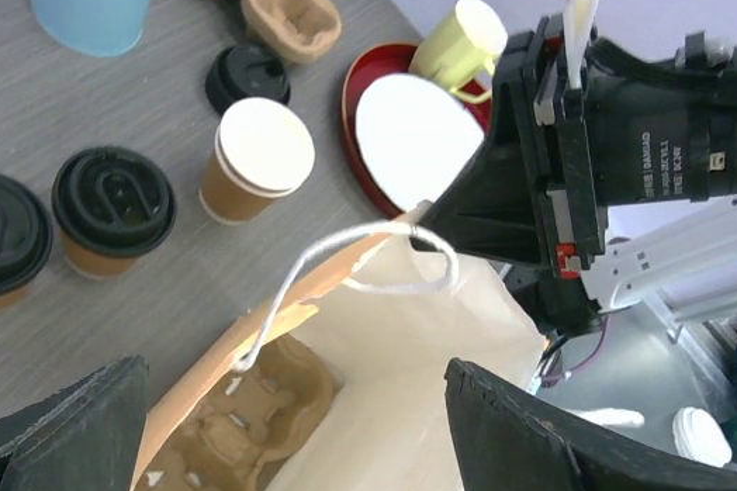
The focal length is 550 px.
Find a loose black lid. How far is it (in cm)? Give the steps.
Location: (248, 75)
Endpoints: (205, 83), (285, 71)
Span in the image = sqrt((285 - 205)**2 + (83 - 71)**2) = 81 px
Real span ~ 8.9 cm
Depth = focal length * real span / span in the image = 550 * 8.9 / 81 = 60.4 cm
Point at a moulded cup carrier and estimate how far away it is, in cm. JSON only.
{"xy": [229, 448], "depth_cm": 44.2}
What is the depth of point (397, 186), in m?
0.633
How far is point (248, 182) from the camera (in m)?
0.461
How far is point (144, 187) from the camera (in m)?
0.412
